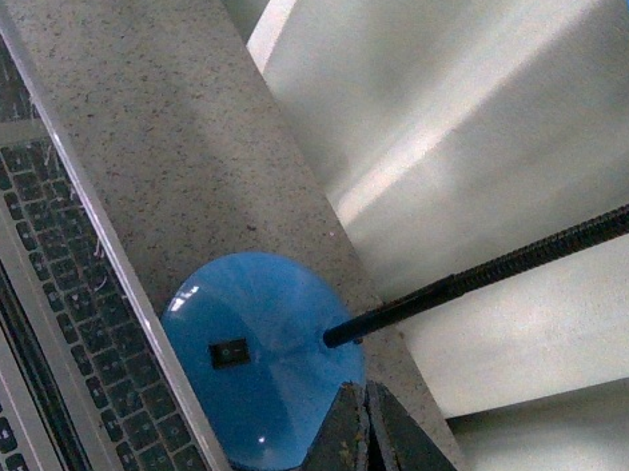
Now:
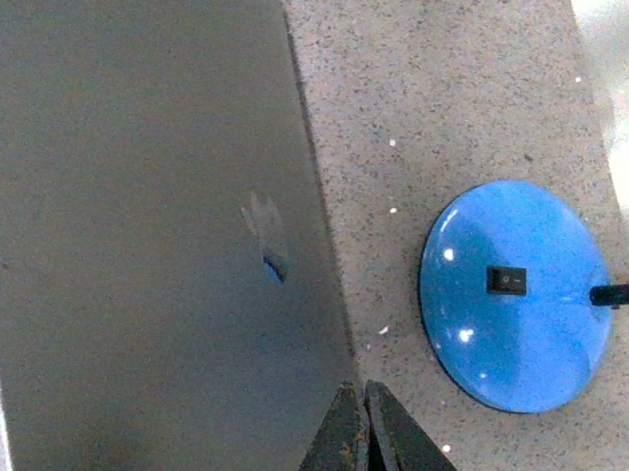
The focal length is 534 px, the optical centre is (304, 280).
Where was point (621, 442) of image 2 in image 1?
hidden
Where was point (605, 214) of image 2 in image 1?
[341, 257]
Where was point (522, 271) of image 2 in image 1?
[241, 340]
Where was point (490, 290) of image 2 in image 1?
[217, 366]
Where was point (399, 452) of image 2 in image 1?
on the gripper
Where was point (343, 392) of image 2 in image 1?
on the gripper
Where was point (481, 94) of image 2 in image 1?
[190, 182]
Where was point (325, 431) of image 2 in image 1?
on the gripper
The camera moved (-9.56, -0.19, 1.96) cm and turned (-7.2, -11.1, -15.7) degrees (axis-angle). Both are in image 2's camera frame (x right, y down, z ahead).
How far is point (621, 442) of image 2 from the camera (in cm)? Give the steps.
In image 1: hidden, so can't triangulate
Estimated depth ~ 34.4 cm
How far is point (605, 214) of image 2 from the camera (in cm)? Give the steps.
In image 1: (341, 257)
Lens distortion: small
Without the rotation = (341, 257) rotated by (7.2, 11.1, 15.7) degrees = (462, 214)
Parallax in x = 462 - 605 = -143 px
Pixels from centre = 462 - 304 = 158 px
Depth = (focal length * move right - pixels from centre * move ahead) / parallax = (534 * (-9.56) - 158 * 1.96) / (-143) = (-5105.04 - 309.68) / (-143) = -5414.72 / (-143) = 37.9 cm
